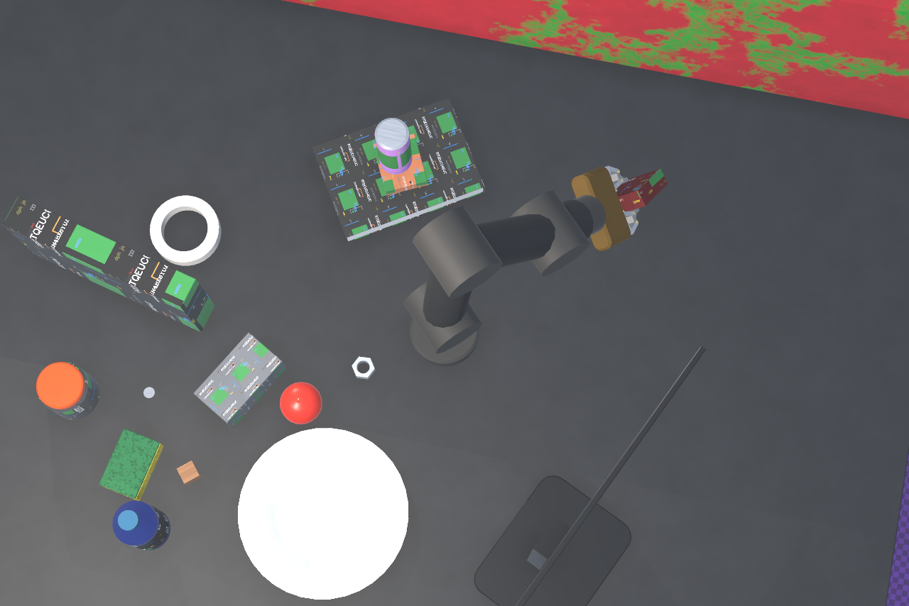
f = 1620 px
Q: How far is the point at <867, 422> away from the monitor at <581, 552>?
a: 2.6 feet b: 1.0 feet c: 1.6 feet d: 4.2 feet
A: c
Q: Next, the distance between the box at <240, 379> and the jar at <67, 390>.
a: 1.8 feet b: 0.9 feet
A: b
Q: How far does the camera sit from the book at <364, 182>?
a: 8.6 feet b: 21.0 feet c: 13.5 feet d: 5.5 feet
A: a
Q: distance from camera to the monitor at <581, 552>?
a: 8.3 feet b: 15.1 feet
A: a
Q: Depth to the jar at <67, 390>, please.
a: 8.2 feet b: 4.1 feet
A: a
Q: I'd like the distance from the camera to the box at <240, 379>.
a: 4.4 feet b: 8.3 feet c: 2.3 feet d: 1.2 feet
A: b
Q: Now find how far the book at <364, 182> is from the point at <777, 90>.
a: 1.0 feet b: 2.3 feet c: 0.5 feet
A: b
